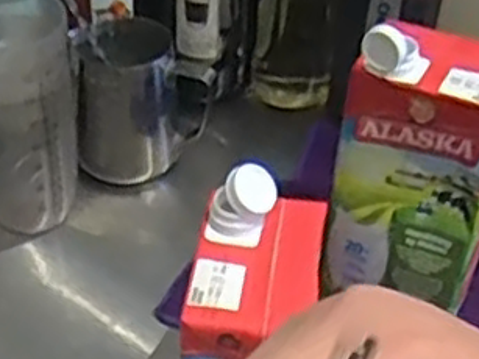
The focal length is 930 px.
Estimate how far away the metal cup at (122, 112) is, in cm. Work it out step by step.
Opposite edges: (125, 17), (131, 187)
True span: about 14.3 cm
Span in pixels = sqrt((131 - 125)^2 + (187 - 17)^2) = 170 px
Depth = focal length * true span / span in pixels = 930 * 14.3 / 170 = 78.2 cm
